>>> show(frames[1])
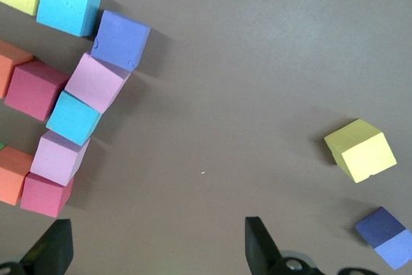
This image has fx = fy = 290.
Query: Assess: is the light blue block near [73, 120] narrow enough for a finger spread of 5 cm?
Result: No.
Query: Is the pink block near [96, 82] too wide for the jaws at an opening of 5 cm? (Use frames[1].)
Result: Yes.
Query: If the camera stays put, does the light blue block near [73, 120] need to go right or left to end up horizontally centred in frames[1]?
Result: right
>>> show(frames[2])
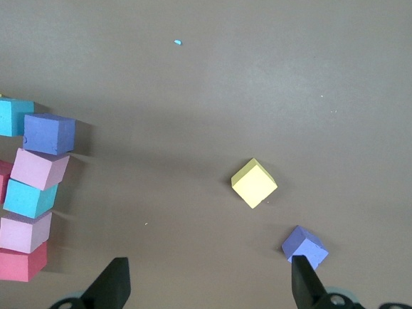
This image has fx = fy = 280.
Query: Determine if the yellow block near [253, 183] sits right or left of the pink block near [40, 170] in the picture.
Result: right
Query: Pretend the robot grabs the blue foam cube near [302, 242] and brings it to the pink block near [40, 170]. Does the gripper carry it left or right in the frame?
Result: left
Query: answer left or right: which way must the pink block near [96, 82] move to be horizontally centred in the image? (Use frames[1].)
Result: right
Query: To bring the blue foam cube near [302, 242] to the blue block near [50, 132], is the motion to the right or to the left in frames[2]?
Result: left
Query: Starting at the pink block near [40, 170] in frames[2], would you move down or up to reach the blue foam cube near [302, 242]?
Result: down
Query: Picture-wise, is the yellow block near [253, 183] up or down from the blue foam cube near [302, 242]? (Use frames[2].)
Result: up
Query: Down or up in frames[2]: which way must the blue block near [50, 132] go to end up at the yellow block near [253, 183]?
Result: down
